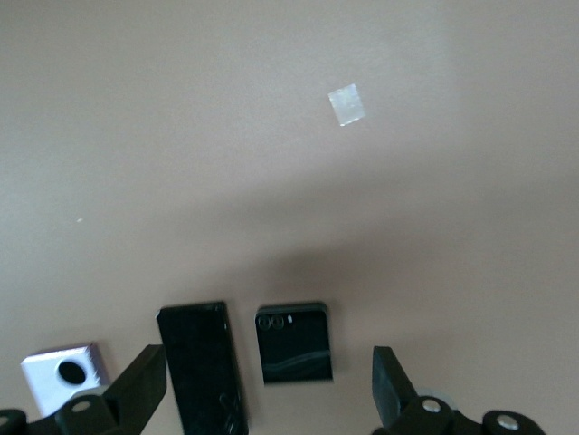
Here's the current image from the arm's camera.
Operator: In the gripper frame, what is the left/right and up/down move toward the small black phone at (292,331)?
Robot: It's 1.0 cm right and 6.1 cm down in the gripper's frame.
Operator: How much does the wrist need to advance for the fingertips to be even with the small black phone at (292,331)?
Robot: Around 17.5 cm forward.
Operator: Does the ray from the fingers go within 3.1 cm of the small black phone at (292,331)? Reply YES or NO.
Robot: NO
